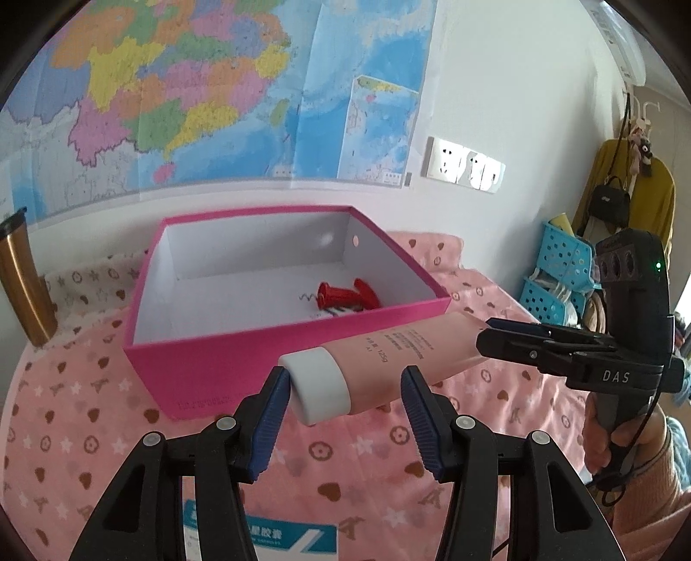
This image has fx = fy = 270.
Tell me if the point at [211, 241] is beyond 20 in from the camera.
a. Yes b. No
b
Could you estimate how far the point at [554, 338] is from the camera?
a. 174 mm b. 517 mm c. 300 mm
a
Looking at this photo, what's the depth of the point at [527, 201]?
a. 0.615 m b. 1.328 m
a
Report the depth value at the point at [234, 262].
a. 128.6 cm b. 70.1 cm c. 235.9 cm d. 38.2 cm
d
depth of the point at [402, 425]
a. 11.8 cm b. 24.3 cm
b
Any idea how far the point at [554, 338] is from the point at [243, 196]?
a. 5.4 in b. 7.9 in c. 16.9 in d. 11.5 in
c
